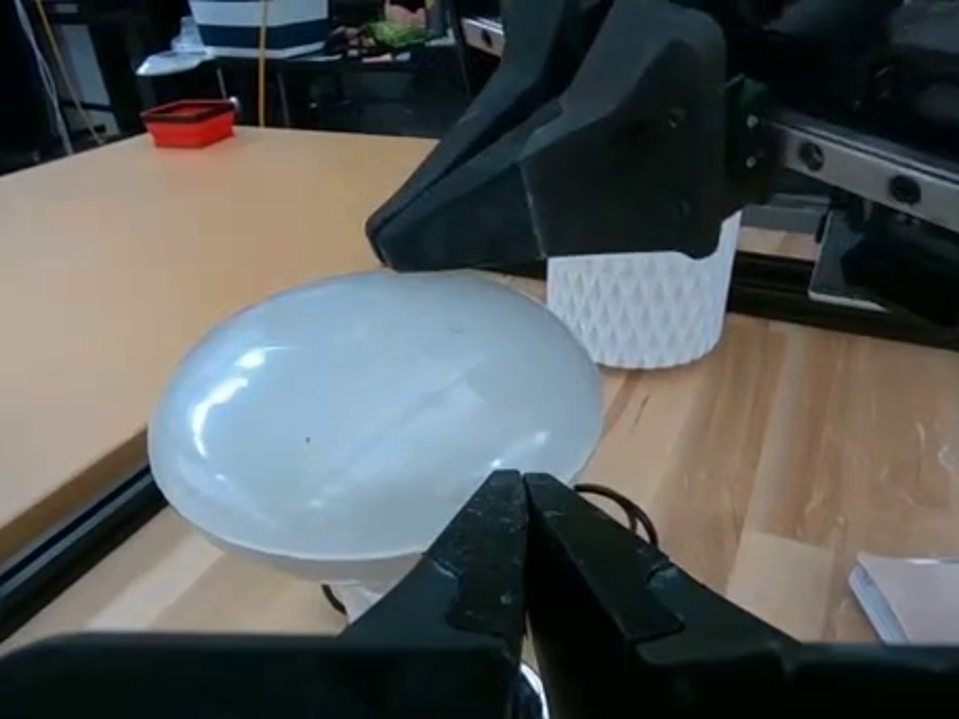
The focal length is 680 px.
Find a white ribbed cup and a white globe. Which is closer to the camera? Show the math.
White ribbed cup: at (640, 301), depth: about 41.0 cm
White globe: at (388, 385), depth: about 14.9 cm
Comparison: 14.9 < 41.0
Closer: white globe
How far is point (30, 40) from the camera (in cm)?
330.1
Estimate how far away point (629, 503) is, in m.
0.338
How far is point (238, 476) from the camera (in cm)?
13.6
